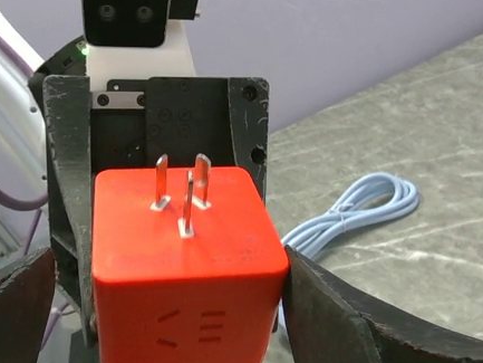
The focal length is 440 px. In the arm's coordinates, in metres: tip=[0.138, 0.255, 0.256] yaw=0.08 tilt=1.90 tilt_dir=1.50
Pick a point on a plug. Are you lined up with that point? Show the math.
Plug: pixel (190, 261)
Spot straight below the gripper: (164, 259)
Gap right in the image ≈ 0.012 m
Gap up in the image ≈ -0.016 m
Image right, in the arm's axes = (cos(yaw), sin(yaw)) = (cos(0.08), sin(0.08)) = (0.997, 0.080)
Image up, in the arm's axes = (-sin(yaw), cos(yaw)) = (-0.080, 0.997)
Move = gap right × image right + gap up × image up = 0.012 × (0.997, 0.080) + (-0.016) × (-0.080, 0.997) = (0.013, -0.015) m
New position = tip + move = (0.138, 0.255) + (0.013, -0.015) = (0.151, 0.240) m
Distance to move = √(0.013² + (-0.015)²) = 0.01985 m
Lined up (within 0.02 m)? 0.01985 < 0.02, so yes
